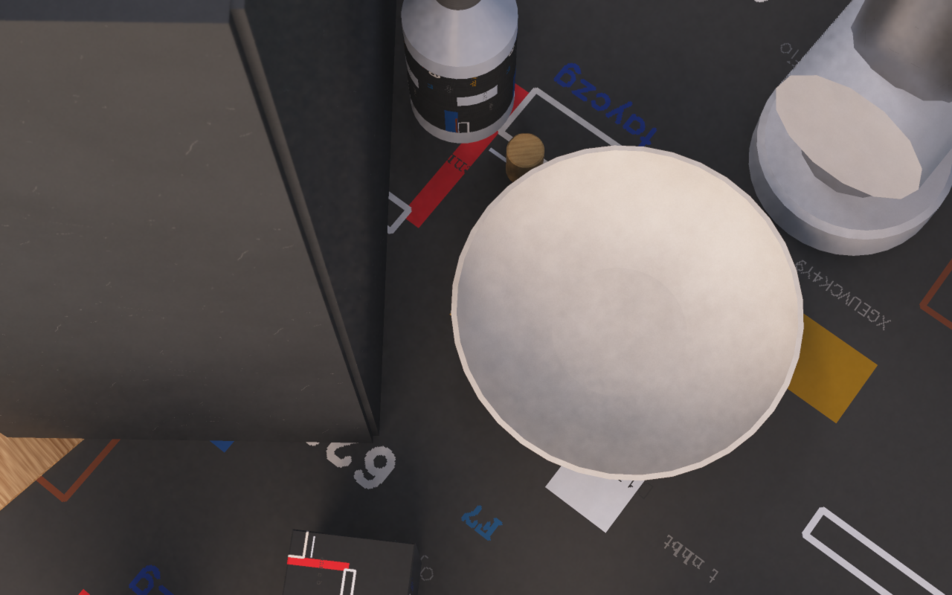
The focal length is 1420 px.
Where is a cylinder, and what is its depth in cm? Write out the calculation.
Position in the image: (523, 155)
Edges: (506, 164), (541, 142)
Size in pixels = √((541 − 506)² + (164 − 142)²) = 41 px
Real size ≈ 2.5 cm
Distance = focal length × real size ÷ size in pixels = 1420 × 2.5 ÷ 41 = 86.6 cm
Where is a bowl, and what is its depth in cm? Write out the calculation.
Position in the image: (627, 312)
Edges: (451, 313), (802, 313)
Size in pixels = 802 − 451 = 351 px
Real size ≈ 19.3 cm
Distance = focal length × real size ÷ size in pixels = 1420 × 19.3 ÷ 351 = 78.1 cm
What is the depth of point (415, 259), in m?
0.844
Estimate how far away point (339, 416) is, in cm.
74.6
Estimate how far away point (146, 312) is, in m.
0.580
